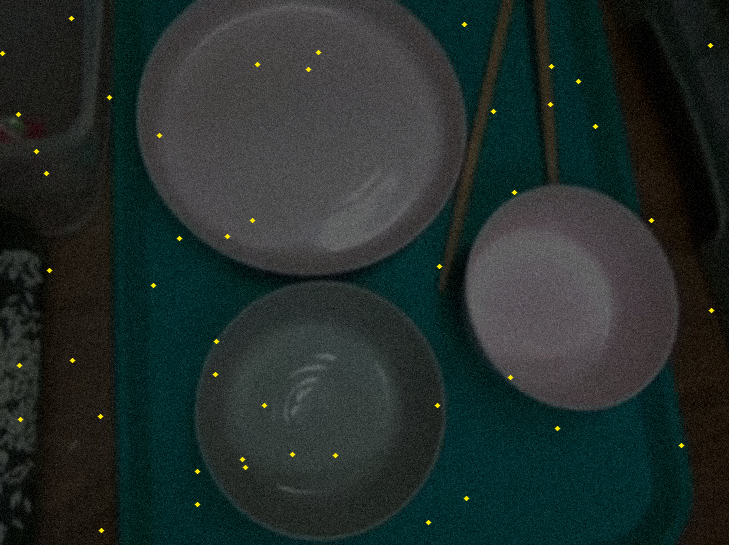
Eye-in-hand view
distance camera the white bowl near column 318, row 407 about 41.2 cm
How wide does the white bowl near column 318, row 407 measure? about 12.1 cm
